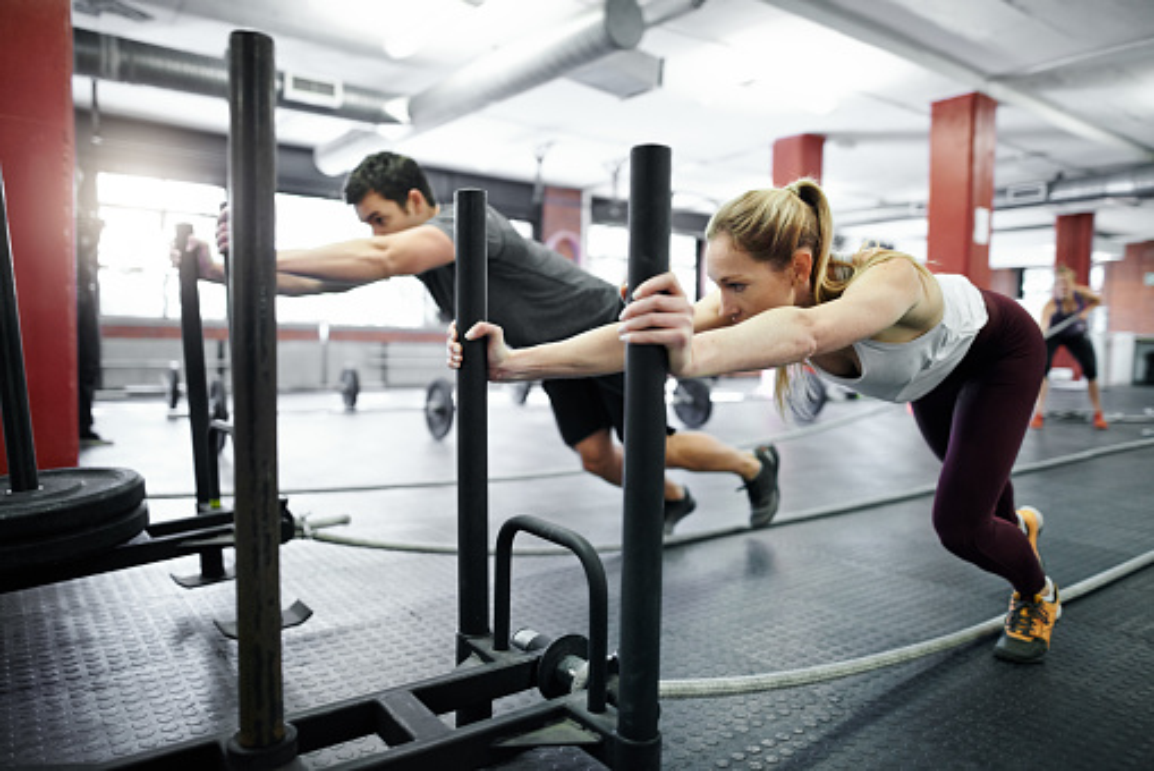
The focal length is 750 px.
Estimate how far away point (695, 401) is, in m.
5.293
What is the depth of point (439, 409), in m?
4.727
